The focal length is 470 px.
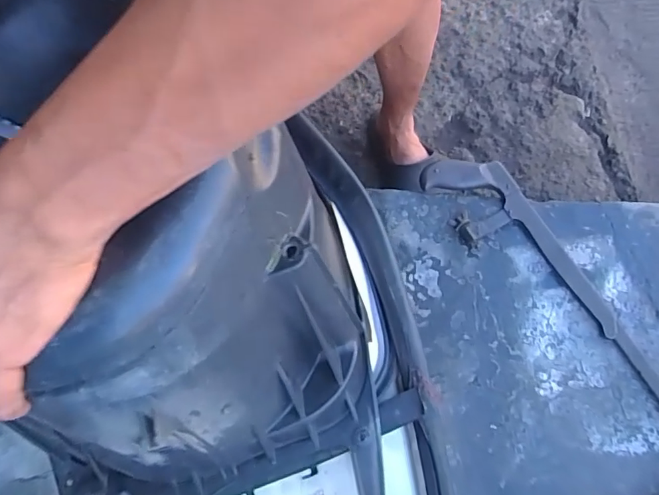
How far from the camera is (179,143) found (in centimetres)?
19.8

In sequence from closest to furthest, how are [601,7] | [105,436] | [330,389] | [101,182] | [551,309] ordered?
[101,182] → [105,436] → [330,389] → [551,309] → [601,7]

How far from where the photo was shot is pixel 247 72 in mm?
172

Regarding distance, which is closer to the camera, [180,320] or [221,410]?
[180,320]

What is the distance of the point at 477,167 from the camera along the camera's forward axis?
1.939 ft

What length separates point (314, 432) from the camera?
0.406 metres

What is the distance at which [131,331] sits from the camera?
0.285 metres

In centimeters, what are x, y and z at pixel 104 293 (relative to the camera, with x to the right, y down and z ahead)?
(-12.1, 2.3, 27.6)

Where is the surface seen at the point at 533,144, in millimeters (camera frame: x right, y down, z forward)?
(433, -217, 933)

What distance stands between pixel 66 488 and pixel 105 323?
250 millimetres

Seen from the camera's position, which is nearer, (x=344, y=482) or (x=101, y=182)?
(x=101, y=182)

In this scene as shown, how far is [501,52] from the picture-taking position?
1023 millimetres

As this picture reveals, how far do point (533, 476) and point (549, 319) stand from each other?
6.52 inches

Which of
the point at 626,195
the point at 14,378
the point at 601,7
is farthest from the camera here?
the point at 601,7

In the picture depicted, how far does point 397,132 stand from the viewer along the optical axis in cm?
81.5

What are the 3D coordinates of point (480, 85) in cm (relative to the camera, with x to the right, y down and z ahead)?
(34.2, -36.6, 99.8)

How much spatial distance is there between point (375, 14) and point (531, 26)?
1.105m

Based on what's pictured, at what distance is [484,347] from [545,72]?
790 mm

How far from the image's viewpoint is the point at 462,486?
0.497 meters

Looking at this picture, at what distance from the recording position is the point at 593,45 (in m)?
1.063

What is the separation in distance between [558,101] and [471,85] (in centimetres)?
20.0
